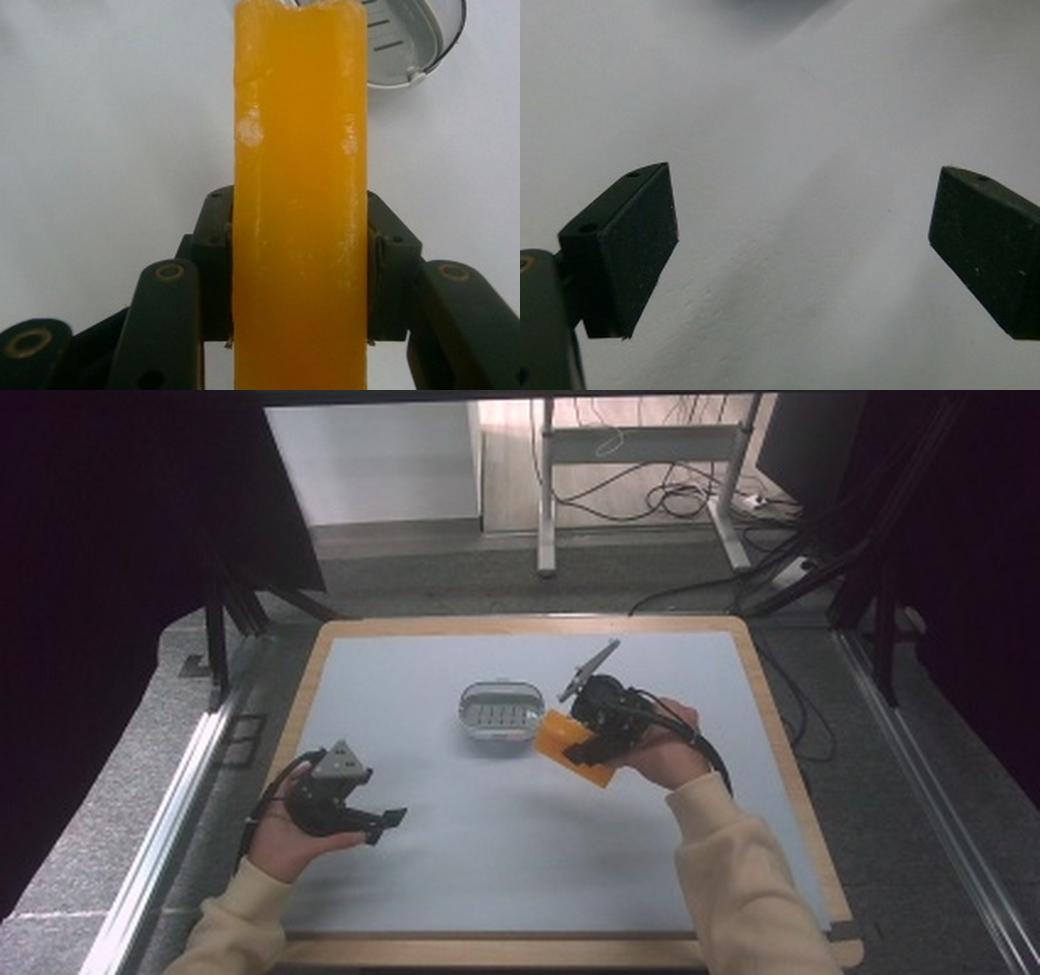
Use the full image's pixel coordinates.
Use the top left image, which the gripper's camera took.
farther from camera: the dish at pixel column 411, row 41 or the surface at column 322, row 195?
the dish at pixel column 411, row 41

farther from camera: the soap-like bar at pixel column 301, row 195 or the surface at column 410, row 92?
the surface at column 410, row 92

farther from camera: the surface at column 314, row 226 or the surface at column 372, row 30?
the surface at column 372, row 30

farther from camera: the surface at column 390, row 285 or the surface at column 369, row 163?
the surface at column 369, row 163

How far is the dish at pixel column 411, row 41 away from the soap-like bar at pixel column 301, row 195? No need to be exact. Spell it out.
seven inches

Tell me the distance between the camera and the surface at column 356, row 27. No need to be exact. Spell it out.
three inches

